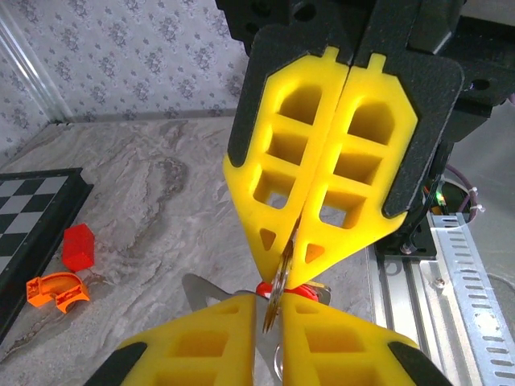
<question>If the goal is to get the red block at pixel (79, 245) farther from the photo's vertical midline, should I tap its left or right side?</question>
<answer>right</answer>
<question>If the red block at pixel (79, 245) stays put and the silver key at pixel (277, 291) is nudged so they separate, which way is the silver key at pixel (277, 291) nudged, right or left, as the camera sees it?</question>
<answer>right</answer>
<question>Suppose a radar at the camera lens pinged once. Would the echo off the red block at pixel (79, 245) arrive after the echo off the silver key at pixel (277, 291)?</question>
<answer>yes</answer>
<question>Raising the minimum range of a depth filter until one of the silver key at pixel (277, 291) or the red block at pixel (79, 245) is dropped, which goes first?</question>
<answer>the silver key</answer>
